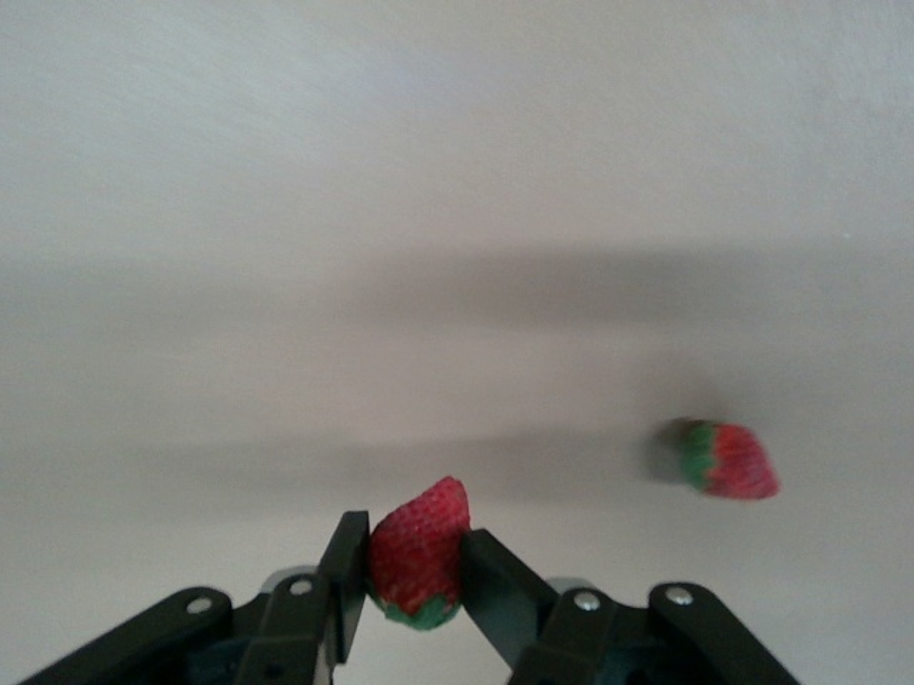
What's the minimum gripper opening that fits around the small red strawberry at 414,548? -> around 0.9 inches
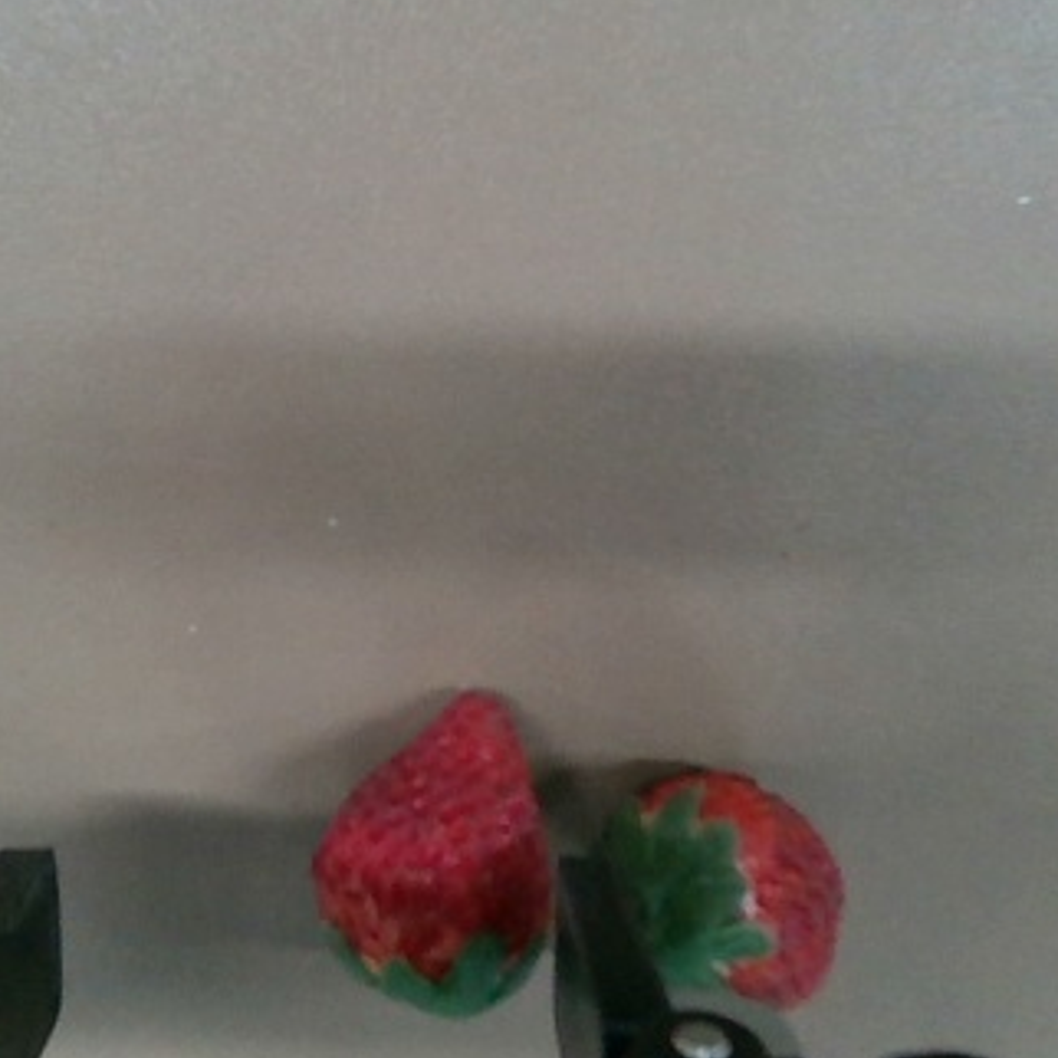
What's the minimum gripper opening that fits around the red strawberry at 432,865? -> around 1.2 inches
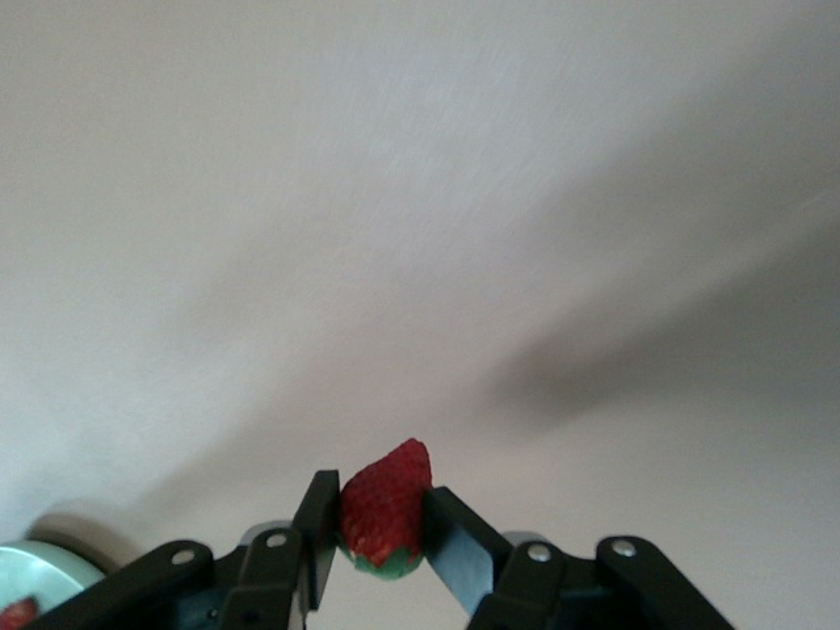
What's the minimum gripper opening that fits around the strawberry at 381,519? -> around 0.9 inches
